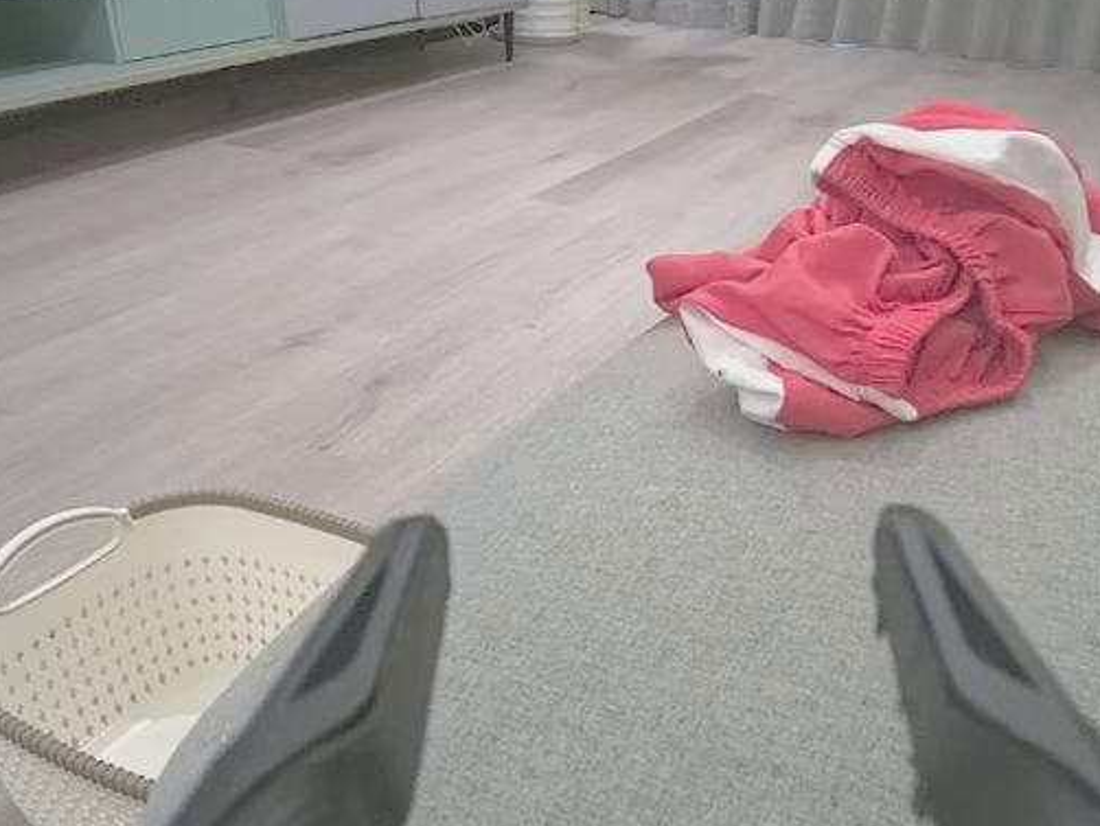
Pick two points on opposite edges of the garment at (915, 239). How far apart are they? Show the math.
True span: about 12.1 cm
Opposite edges: (886, 124), (959, 406)
Span in pixels = sqrt((959 - 886)^2 + (406 - 124)^2) = 291 px
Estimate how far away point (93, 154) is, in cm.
208.0
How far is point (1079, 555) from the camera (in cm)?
34.0
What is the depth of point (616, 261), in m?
1.676
